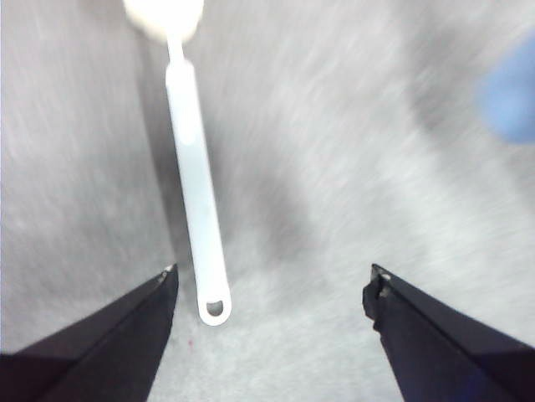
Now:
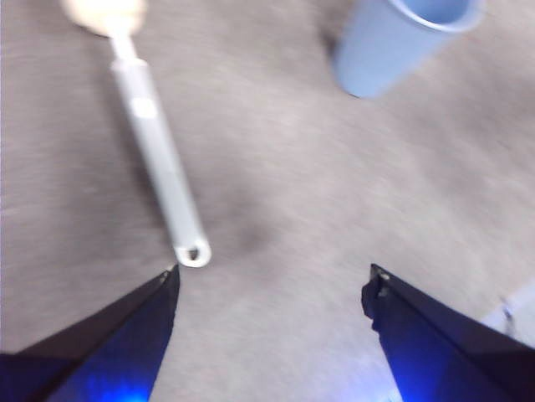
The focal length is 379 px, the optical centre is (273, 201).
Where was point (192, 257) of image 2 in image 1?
[213, 312]
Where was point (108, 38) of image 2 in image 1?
[162, 47]
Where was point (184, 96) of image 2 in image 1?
[234, 119]
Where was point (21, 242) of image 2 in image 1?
[26, 262]
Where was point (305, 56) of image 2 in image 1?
[373, 93]
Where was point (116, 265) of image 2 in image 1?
hidden
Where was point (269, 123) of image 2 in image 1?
[323, 163]
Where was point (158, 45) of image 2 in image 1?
[215, 59]
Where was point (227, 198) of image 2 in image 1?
[265, 242]
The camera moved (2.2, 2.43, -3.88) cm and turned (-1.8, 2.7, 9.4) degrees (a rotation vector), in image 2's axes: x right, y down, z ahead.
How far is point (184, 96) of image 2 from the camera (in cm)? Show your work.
In image 1: (234, 119)
Lens distortion: small
Without the rotation = (234, 119) rotated by (1.8, -2.7, -9.4) degrees = (202, 115)
Shift in y = 115 − 96 = 19 px
Pixels from centre = 115 − 201 = -86 px
Depth = (focal length × move down − pixels from centre × move ahead) ÷ shift = (379 × 2.43 − (-86) × (-3.88)) ÷ 19 = (920.97 − 333.68) ÷ 19 = 587.29 ÷ 19 = 30.9 cm
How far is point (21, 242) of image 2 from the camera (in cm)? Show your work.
In image 1: (26, 262)
Lens distortion: small
Without the rotation = (26, 262) rotated by (1.8, -2.7, -9.4) degrees = (14, 294)
Shift in y = 294 − 242 = 52 px
Pixels from centre = 294 − 201 = 93 px
Depth = (focal length × move down − pixels from centre × move ahead) ÷ shift = (379 × 2.43 − 93 × (-3.88)) ÷ 52 = (920.97 − (-360.84)) ÷ 52 = 1281.81 ÷ 52 = 24.7 cm
